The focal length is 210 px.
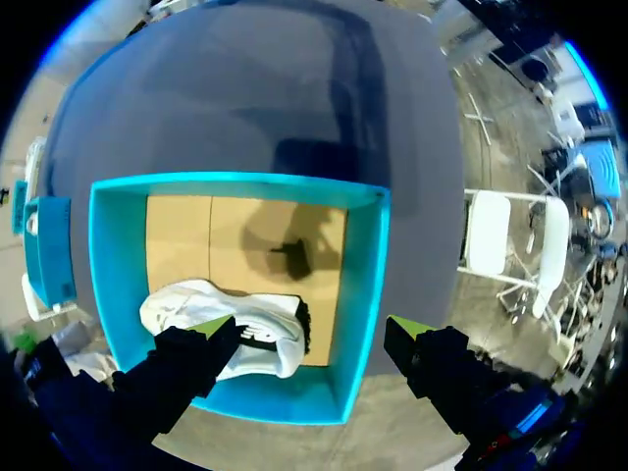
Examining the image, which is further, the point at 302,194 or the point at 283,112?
the point at 283,112

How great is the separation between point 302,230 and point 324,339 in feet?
0.613

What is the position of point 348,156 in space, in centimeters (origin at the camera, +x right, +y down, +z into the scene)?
(5.7, -13.1, 30.3)

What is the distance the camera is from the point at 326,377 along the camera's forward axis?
11.65 inches

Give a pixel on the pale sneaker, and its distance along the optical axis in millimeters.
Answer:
(211, 307), 246 millimeters

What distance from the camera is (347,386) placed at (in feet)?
0.682

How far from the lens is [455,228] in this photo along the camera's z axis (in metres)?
0.323

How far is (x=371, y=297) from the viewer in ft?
0.603

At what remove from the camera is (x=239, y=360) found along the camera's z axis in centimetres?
24.3

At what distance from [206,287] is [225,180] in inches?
7.96

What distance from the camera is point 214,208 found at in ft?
0.979

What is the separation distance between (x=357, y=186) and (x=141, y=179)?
0.725ft

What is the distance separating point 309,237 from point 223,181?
0.167 metres

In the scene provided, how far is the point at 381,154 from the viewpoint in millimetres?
304

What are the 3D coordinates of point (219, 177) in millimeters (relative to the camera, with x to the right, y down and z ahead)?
(-82, -56, 164)

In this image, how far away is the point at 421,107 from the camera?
29.9 centimetres

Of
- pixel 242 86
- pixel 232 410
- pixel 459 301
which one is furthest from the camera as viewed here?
pixel 459 301

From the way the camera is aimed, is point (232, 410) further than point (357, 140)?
No
